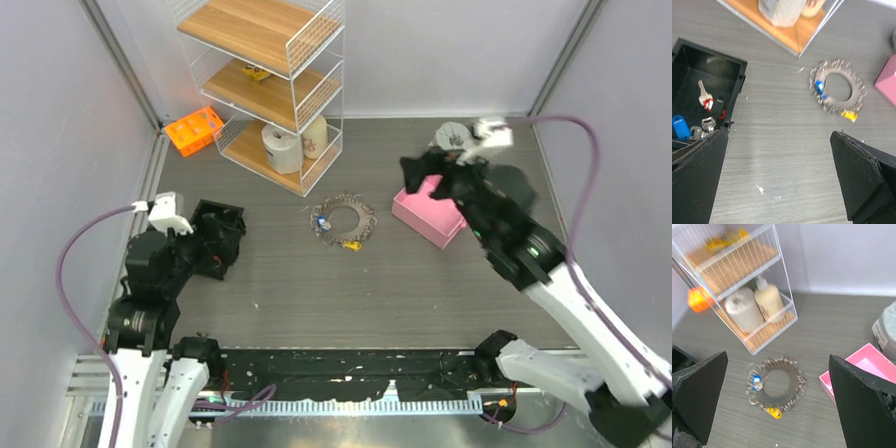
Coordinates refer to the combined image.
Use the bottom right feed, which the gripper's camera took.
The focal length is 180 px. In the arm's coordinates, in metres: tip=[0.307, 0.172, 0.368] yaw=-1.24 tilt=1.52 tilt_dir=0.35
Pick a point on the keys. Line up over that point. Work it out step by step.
Keys: at (756, 379)
Where the gripper would land: (820, 432)
Offset right in the picture ≈ -0.168 m
Offset up in the picture ≈ 0.145 m
Picture right, in the arm's axes = (cos(yaw), sin(yaw)) = (cos(-1.24), sin(-1.24)) = (0.325, -0.946)
Picture up, in the arm's axes = (-sin(yaw), cos(yaw)) = (0.946, 0.325)
Move = offset right × picture right + offset up × picture up = -0.168 × (0.325, -0.946) + 0.145 × (0.946, 0.325) = (0.083, 0.206) m
Goal = tip + move = (0.307, 0.172) + (0.083, 0.206) = (0.390, 0.378) m
Length of the move = √(0.083² + 0.206²) = 0.222 m
Lined up before the move (within 0.02 m)? 0.222 ≥ 0.02, so no
